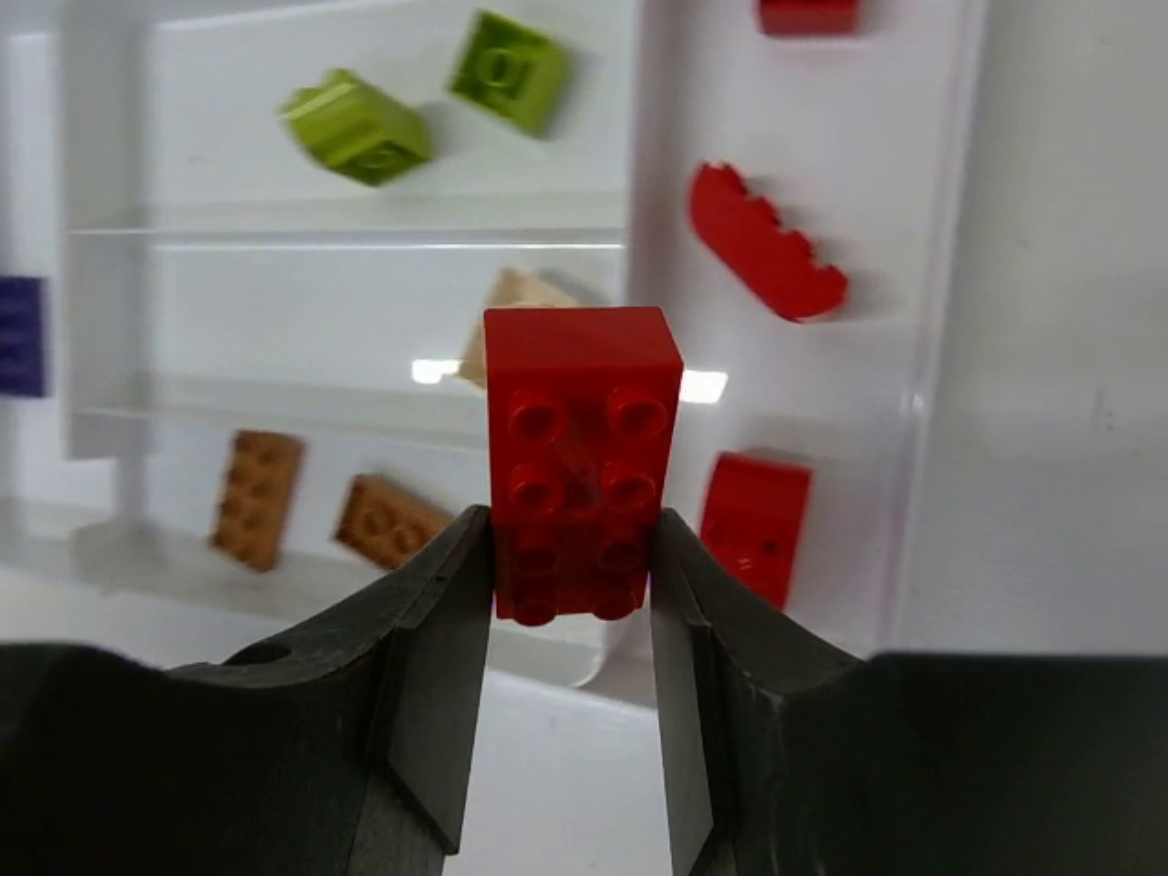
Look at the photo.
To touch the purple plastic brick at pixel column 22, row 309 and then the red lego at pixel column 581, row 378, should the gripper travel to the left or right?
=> Right
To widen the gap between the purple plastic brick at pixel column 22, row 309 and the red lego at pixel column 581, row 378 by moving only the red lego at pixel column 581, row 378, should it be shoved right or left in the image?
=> Right
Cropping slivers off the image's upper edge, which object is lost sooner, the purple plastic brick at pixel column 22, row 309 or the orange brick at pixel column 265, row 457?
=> The purple plastic brick
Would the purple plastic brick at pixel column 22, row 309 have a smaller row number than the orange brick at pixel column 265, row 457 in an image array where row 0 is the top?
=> Yes
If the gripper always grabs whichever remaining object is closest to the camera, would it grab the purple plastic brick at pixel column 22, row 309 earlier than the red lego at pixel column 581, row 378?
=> No
